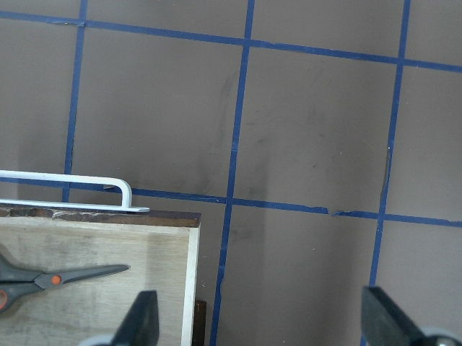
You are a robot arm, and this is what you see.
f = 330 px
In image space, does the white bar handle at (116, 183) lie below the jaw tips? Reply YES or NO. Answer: NO.
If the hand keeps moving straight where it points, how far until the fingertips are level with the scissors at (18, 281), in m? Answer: Roughly 0.195 m.
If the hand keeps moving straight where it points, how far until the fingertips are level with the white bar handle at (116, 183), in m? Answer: Roughly 0.188 m.
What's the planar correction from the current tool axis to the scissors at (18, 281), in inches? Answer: To center the scissors at (18, 281) on the tool axis, the gripper moves 9.6 in left and 3.1 in down.
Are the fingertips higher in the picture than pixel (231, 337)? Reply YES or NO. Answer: YES.
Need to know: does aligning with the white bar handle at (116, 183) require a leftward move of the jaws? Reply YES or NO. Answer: YES
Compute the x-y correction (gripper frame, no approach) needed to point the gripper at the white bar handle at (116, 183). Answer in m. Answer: The gripper should go 0.132 m left and 0.031 m up.
